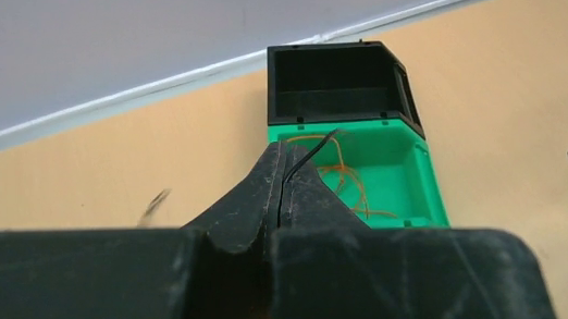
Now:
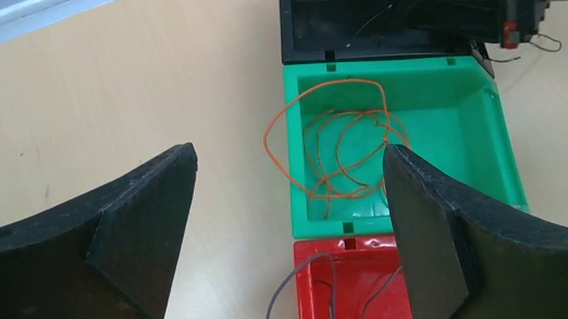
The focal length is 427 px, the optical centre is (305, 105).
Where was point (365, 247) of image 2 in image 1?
moved
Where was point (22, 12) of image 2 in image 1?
[98, 105]
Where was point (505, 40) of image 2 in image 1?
moved
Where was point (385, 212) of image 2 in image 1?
hidden
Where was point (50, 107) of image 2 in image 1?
[108, 172]
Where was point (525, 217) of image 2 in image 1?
on the gripper
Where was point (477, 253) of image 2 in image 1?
on the gripper
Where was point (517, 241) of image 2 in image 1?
on the gripper
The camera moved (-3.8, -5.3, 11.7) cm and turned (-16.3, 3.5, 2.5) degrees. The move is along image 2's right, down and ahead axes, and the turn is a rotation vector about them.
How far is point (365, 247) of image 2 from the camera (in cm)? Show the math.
Match in image 1: it moved, so can't triangulate
Depth ~ 25.7 cm
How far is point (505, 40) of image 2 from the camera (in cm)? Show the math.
Match in image 1: it moved, so can't triangulate
Depth ~ 27.2 cm
